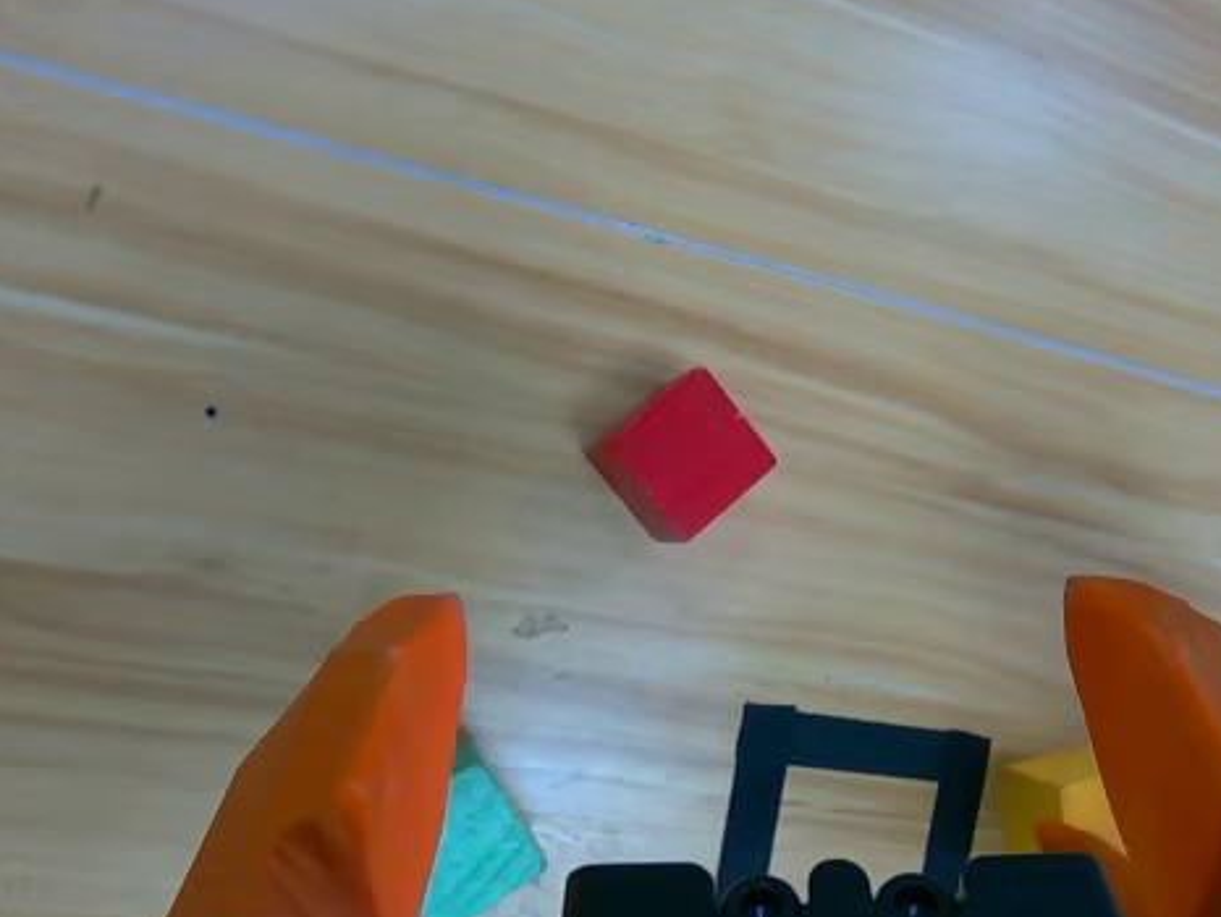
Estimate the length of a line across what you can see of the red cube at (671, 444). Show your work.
Physical size ≈ 4.3 cm
Endpoints: (639, 404), (726, 512)
Size in the image = √((726 - 639)² + (512 - 404)²) = 139 px
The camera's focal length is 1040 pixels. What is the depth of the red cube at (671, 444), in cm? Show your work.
Depth = focal length · physical size / size in the image = 1040 · 4.3 / 139 = 32.2 cm
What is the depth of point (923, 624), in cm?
38.8
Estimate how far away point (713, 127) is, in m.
0.358
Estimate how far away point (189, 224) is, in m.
0.312
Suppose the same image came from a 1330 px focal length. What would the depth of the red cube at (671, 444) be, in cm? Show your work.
Depth = focal length · physical size / size in the image = 1330 · 4.3 / 139 = 41.1 cm
